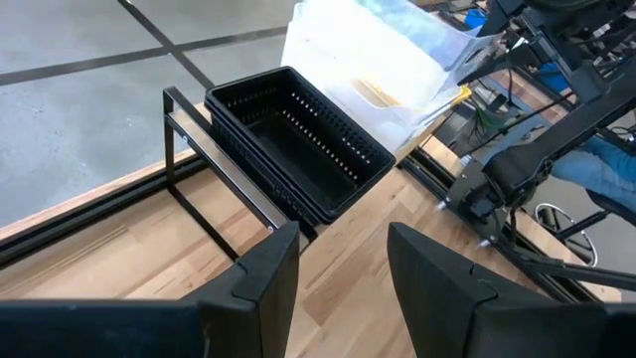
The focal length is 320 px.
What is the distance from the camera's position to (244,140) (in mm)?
273

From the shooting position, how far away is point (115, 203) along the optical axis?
0.39 meters

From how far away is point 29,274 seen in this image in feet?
1.07

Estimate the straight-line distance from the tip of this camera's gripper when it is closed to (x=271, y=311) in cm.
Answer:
4.9

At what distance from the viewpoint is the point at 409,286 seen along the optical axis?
0.09 m

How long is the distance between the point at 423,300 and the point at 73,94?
6.498 ft

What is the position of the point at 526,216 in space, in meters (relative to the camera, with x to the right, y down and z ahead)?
(0.447, 0.075, 0.693)

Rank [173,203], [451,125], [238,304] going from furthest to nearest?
[451,125] → [173,203] → [238,304]

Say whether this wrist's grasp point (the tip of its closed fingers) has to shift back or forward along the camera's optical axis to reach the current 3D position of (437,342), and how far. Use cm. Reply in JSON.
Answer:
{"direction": "back", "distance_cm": 3.7}

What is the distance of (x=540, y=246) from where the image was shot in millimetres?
632

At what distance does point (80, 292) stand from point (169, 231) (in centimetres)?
10.9

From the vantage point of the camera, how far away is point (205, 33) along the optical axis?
7.535 ft

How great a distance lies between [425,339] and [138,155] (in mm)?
1668

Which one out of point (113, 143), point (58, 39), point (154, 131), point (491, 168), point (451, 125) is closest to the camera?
point (491, 168)

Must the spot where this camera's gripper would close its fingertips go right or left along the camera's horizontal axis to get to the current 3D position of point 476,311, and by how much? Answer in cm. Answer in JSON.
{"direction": "right", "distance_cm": 1.8}

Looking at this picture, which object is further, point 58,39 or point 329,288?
point 58,39

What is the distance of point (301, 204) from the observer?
26.0 centimetres

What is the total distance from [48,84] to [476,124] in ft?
9.00

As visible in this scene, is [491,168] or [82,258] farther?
[491,168]

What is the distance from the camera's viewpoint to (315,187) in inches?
13.11

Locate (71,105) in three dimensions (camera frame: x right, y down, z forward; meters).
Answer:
(-1.186, -0.361, 1.515)

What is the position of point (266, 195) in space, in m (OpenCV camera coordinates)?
(-0.048, 0.012, 0.291)

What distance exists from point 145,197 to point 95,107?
4.869ft

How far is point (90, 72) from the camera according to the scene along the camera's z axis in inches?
66.46

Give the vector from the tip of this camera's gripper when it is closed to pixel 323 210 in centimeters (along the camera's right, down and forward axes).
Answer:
(-0.8, 0.2, 13.5)

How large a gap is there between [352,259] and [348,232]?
4.7cm
